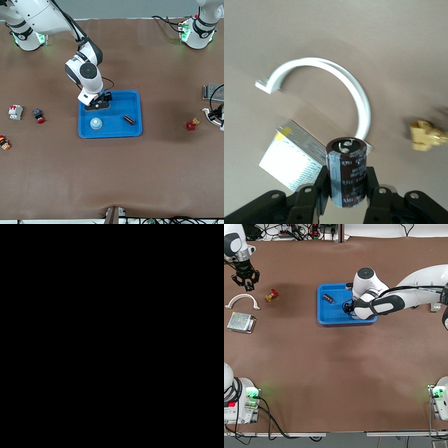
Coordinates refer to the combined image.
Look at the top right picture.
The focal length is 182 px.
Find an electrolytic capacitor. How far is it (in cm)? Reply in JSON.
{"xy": [346, 171], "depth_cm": 12.5}
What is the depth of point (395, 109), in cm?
25.3
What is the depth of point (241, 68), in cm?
29.5
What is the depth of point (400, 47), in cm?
21.9
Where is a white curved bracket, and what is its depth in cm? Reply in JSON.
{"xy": [350, 83], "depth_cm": 23.1}
